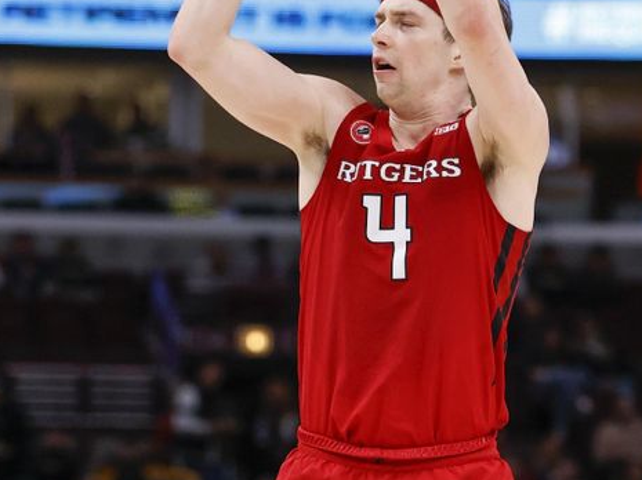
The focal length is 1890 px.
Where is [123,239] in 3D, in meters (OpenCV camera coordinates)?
(-2.81, -0.01, 26.97)

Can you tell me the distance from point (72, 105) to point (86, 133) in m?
2.42

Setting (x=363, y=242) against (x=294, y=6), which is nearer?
(x=363, y=242)

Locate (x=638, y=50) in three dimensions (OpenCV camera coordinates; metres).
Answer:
(4.62, -2.76, 27.36)

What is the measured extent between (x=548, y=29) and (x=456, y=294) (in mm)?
22457

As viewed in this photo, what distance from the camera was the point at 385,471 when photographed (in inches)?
199

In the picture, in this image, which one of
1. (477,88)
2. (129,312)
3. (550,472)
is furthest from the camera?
(129,312)

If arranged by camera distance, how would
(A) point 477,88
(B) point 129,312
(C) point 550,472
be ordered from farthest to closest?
(B) point 129,312 > (C) point 550,472 > (A) point 477,88

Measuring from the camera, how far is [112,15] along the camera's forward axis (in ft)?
88.8

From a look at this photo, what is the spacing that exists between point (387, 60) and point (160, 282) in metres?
19.3

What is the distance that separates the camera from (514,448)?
1944cm

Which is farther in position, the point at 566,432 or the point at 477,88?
the point at 566,432

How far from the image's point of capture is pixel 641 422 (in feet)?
62.6

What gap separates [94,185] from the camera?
1059 inches

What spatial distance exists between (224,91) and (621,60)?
22.8m

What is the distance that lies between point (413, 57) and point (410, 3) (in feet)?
0.48

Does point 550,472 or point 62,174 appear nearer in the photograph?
point 550,472

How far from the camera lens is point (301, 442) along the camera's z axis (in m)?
5.19

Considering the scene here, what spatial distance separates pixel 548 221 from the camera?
89.5ft

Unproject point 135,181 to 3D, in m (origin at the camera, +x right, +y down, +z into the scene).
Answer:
(-2.63, -0.84, 26.94)

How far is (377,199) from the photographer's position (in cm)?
514

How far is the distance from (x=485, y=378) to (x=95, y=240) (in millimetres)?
21971

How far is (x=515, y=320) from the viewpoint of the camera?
21801 millimetres
